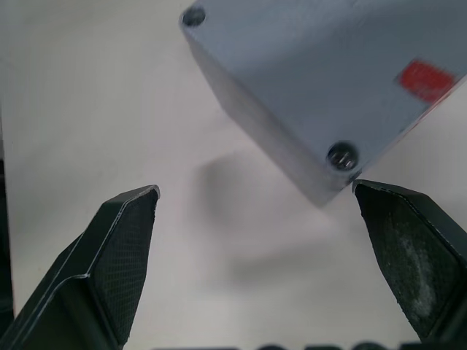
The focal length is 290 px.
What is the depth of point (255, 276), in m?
0.118
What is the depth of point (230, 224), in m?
0.130
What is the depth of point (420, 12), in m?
0.085
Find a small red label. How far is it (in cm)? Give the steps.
Location: (430, 79)
Endpoints: (405, 67), (445, 93)
Apparent span = sqrt((445 - 405)**2 + (93 - 67)**2) = 48 px
Physical span ~ 1.3 cm
Depth = focal length * physical span / apparent span = 290 * 1.3 / 48 = 7.9 cm
